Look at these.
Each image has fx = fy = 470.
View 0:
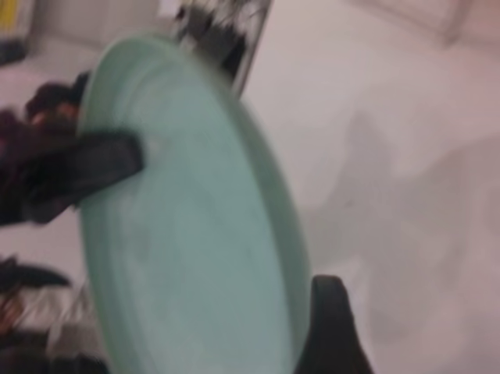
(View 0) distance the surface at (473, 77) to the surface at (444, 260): 123 mm
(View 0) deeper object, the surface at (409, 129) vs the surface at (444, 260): the surface at (409, 129)
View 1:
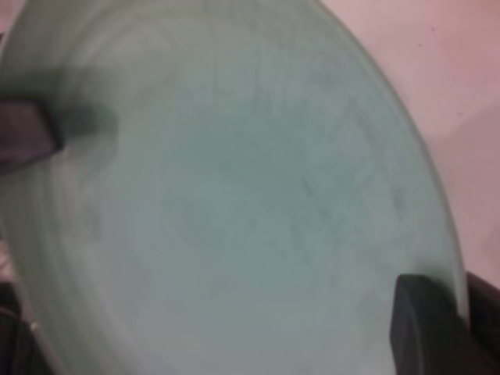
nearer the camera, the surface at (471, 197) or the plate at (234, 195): the plate at (234, 195)
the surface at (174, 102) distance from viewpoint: 158 mm
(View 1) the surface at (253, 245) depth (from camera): 152 mm
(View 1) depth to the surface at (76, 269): 203 mm
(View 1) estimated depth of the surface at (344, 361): 143 mm
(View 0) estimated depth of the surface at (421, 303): 324 mm
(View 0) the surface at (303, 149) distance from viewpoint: 524 mm
